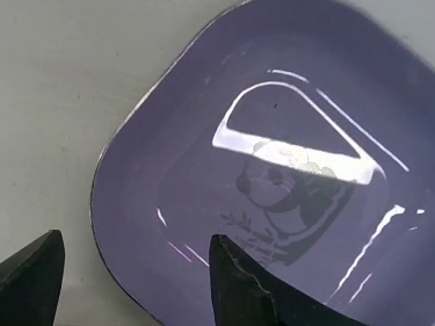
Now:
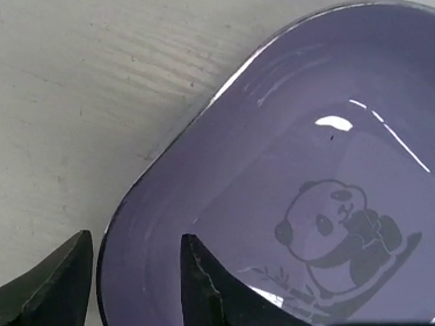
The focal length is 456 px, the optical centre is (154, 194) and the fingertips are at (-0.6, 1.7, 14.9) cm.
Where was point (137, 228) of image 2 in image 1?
[123, 182]
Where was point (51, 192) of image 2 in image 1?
[57, 160]
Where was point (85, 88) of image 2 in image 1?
[81, 78]
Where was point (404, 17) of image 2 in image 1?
[309, 2]
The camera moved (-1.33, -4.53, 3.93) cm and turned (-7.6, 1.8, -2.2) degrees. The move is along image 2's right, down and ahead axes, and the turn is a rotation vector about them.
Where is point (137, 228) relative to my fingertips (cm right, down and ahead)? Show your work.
Same point in image 1: (123, 182)
Lens distortion: small
Corrected for the turn = (123, 182) rotated by (7.6, -1.8, 2.2) degrees = (110, 119)
Parallax in y = 119 - 228 = -109 px
Pixels from centre = 119 - 194 = -75 px
Depth = (focal length * move down - pixels from centre * move ahead) / parallax = (456 * (-4.53) - (-75) * 3.93) / (-109) = (-2065.68 - (-294.75)) / (-109) = -1770.93 / (-109) = 16.2 cm
Right of the camera = (x - centre x) * depth / focal length = (137 - 154) * 16.2 / 456 = -0.6 cm
Down from the camera = (y - centre y) * depth / focal length = (228 - 194) * 16.2 / 456 = 1.2 cm
Offset = (right, down, depth) - fingertips = (-0.6, 1.2, 16.2) - (-0.6, 1.7, 14.9) = (0.0, -0.5, 1.3) cm
Is that point where the fingertips would close? maybe
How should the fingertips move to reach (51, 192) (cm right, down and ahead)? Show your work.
Same point in image 1: (57, 160)
Lens distortion: small
Corrected for the turn = (57, 160) rotated by (7.6, -1.8, 2.2) degrees = (42, 94)
Parallax in y = 94 - 192 = -98 px
Pixels from centre = 94 - 194 = -100 px
Depth = (focal length * move down - pixels from centre * move ahead) / parallax = (456 * (-4.53) - (-100) * 3.93) / (-98) = (-2065.68 - (-393)) / (-98) = -1672.68 / (-98) = 17.1 cm
Right of the camera = (x - centre x) * depth / focal length = (51 - 154) * 17.1 / 456 = -3.9 cm
Down from the camera = (y - centre y) * depth / focal length = (192 - 194) * 17.1 / 456 = -0.1 cm
Offset = (right, down, depth) - fingertips = (-3.9, -0.1, 17.1) - (-0.6, 1.7, 14.9) = (-3.3, -1.8, 2.2) cm
Is that point where the fingertips would close? no
